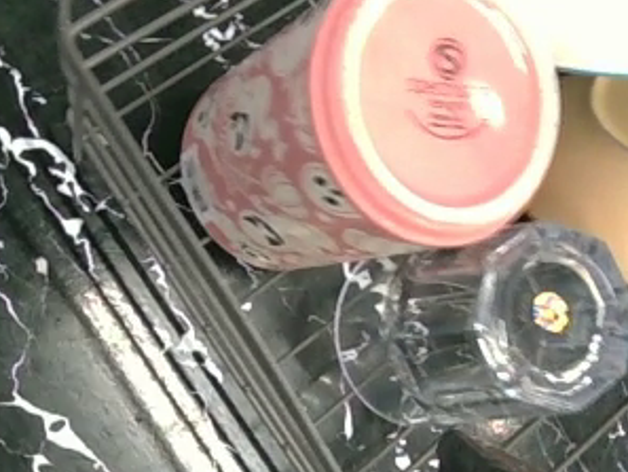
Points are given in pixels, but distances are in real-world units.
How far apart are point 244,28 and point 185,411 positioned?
17.2 cm

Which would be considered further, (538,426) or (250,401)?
(538,426)

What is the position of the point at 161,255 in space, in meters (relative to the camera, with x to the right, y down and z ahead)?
(-0.059, 0.007, 0.316)

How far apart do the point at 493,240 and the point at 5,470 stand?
0.678ft

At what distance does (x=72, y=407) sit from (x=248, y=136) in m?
0.137

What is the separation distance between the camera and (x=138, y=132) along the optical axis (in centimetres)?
35.3

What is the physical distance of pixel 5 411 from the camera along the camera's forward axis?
12.37 inches

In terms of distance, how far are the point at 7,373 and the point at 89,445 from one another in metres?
0.045

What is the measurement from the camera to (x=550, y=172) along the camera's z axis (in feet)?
1.147

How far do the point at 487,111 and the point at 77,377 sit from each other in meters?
0.189

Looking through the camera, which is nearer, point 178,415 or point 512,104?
point 512,104

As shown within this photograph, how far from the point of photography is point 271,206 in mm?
280

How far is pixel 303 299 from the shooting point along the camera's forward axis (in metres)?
0.377

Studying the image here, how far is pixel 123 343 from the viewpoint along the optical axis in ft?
1.111

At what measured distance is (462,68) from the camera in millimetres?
257

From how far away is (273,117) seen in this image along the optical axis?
0.850 feet

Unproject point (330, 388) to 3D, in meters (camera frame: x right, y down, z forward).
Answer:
(0.007, 0.070, 0.378)

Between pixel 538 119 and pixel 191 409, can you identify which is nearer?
pixel 538 119

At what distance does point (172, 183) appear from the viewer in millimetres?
356

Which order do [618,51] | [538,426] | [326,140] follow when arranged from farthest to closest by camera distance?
[538,426] > [618,51] > [326,140]

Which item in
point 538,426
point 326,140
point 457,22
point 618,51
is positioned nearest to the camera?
point 326,140

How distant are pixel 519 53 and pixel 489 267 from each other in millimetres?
70

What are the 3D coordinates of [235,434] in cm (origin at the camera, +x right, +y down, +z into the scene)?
(-3.4, 8.7, 35.5)
